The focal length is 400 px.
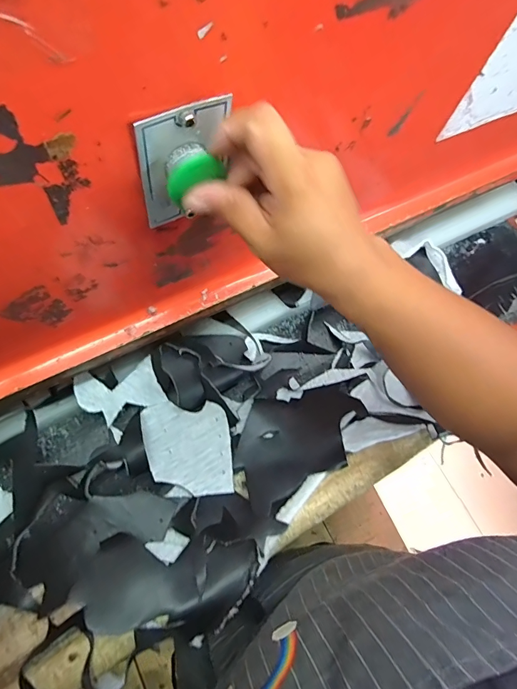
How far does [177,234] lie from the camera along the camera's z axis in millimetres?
326

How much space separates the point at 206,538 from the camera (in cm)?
39.2

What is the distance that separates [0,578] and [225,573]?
0.21 meters

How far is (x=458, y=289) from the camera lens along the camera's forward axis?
55.3 centimetres

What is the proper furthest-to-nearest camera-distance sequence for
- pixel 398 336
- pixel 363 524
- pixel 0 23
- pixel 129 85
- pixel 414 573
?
pixel 363 524, pixel 398 336, pixel 414 573, pixel 129 85, pixel 0 23

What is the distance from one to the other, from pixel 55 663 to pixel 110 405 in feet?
0.74

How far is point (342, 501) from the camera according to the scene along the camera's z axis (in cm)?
41.5

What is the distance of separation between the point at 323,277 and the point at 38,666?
1.281ft

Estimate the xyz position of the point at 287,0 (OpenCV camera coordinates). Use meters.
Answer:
(0.015, -0.172, 0.201)

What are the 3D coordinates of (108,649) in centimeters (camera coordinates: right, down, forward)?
(-12.7, 26.0, 34.1)

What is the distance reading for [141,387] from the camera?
1.485 feet

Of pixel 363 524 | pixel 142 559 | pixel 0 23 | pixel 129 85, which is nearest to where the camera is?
pixel 0 23

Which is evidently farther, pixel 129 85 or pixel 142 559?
pixel 142 559

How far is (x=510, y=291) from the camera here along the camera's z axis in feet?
1.94

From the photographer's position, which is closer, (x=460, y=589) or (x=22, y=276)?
(x=460, y=589)

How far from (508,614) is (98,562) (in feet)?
1.03

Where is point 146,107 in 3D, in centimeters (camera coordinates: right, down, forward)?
(-5.9, -12.5, 21.2)

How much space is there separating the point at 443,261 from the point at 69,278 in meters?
0.47

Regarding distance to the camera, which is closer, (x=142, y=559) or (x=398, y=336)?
(x=398, y=336)

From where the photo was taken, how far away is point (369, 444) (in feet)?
1.44

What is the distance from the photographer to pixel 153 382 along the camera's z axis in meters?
0.46

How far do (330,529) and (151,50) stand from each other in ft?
4.32

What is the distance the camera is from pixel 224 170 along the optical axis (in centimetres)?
25.4
